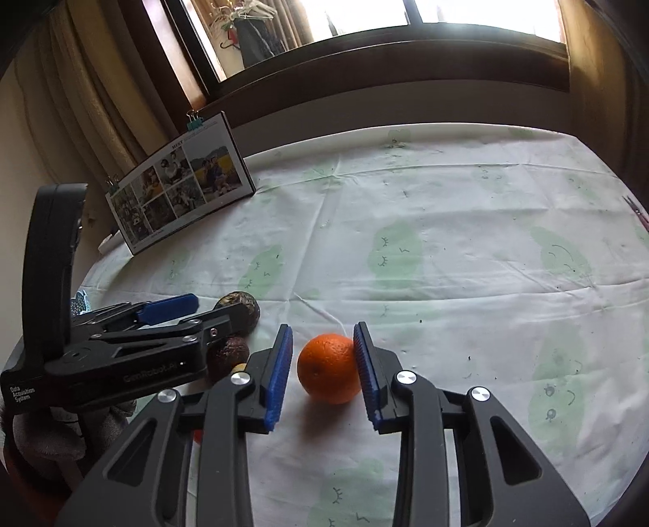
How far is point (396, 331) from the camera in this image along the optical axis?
15.2 centimetres

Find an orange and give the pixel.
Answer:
(329, 369)

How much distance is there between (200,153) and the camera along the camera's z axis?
0.33 m

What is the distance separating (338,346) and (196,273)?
0.22 metres

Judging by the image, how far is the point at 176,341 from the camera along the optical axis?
0.10 meters

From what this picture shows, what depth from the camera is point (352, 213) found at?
249 millimetres

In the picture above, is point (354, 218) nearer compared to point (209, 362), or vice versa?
point (209, 362)

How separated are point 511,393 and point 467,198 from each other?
0.611ft

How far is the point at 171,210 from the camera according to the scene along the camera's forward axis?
36.4 cm

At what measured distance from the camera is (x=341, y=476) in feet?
0.33

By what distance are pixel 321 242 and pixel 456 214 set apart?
5.18 inches

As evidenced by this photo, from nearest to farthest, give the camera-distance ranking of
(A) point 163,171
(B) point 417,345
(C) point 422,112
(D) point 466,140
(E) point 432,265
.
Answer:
(B) point 417,345 < (E) point 432,265 < (D) point 466,140 < (A) point 163,171 < (C) point 422,112

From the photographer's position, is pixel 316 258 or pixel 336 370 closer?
pixel 336 370

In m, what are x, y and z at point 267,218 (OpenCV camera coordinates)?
(-0.066, -0.060, 0.295)

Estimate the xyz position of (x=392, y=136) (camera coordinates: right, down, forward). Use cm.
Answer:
(10.5, -19.9, 33.0)

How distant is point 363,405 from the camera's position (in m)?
0.13

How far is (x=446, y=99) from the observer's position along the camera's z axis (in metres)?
0.47

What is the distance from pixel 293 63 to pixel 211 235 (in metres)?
0.62
